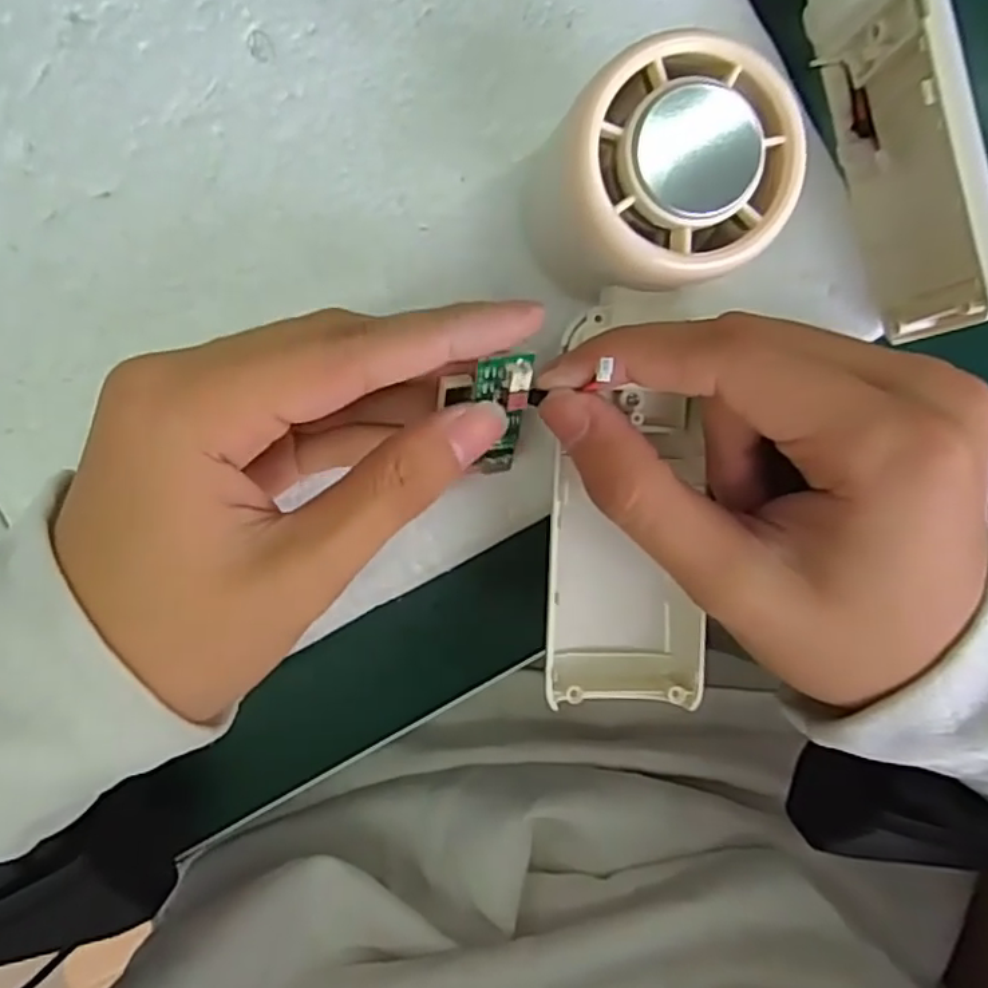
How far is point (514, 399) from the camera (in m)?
0.201
